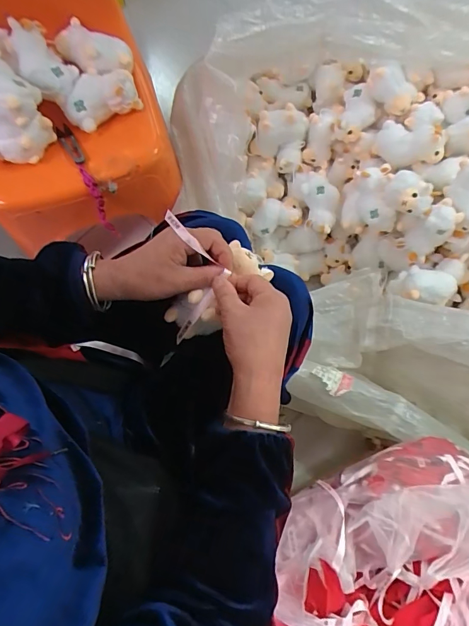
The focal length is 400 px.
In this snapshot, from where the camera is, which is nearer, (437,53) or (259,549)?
(259,549)

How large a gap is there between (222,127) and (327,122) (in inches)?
10.22

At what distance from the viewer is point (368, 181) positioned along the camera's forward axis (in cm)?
77.4

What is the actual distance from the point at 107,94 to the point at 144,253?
36.9 centimetres

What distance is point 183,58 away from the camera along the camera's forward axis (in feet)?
3.817

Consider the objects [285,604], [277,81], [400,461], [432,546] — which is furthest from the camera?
[277,81]

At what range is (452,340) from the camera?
668mm

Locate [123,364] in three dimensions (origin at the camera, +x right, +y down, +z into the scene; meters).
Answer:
(-0.141, 0.066, 0.517)

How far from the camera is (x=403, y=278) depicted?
778mm

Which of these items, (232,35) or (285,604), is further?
(232,35)

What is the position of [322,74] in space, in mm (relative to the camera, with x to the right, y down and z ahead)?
(190, -514, 873)

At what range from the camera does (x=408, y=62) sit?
75.0 centimetres

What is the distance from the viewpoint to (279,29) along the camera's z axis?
668mm

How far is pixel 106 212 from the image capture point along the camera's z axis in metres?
0.705

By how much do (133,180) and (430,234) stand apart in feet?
1.738

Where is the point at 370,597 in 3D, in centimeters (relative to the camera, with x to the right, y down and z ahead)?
(17.9, 37.5, 53.3)

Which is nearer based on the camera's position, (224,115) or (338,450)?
(224,115)

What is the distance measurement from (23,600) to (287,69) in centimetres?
89.1

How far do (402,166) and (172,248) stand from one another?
0.595 metres

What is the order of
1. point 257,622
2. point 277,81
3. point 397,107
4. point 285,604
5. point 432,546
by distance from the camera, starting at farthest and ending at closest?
point 277,81 → point 397,107 → point 432,546 → point 285,604 → point 257,622

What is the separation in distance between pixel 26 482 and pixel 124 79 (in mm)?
592

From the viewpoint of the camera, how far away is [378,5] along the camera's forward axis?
0.707m

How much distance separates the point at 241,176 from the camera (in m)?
0.736
